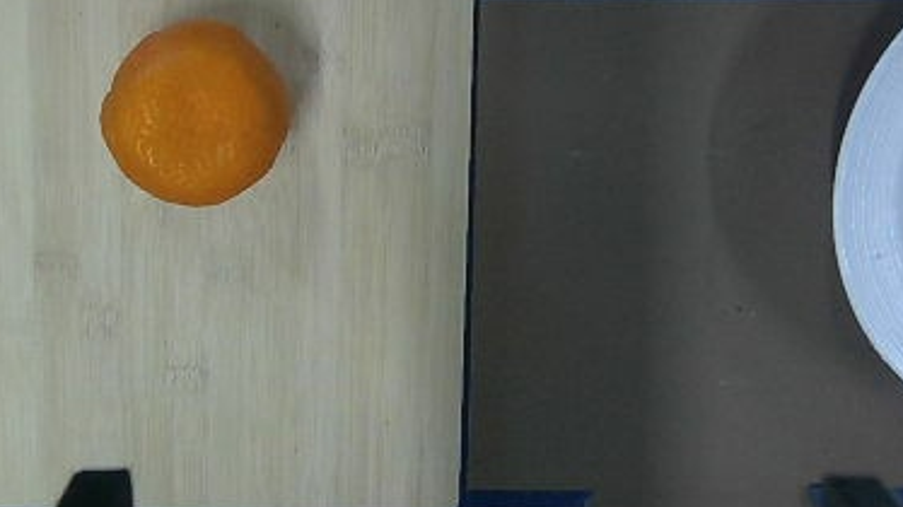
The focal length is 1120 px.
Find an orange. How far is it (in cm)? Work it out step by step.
Pixel: (196, 112)
Opposite edges: (130, 181), (264, 48)
Size in the image = √((264 − 130)² + (181 − 48)²) = 189 px
True size ≈ 7.3 cm
Distance = focal length × true size / size in the image = 1120 × 7.3 / 189 = 43.3 cm
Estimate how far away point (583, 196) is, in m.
0.50
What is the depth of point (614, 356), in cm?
51.5
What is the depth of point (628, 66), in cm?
49.4
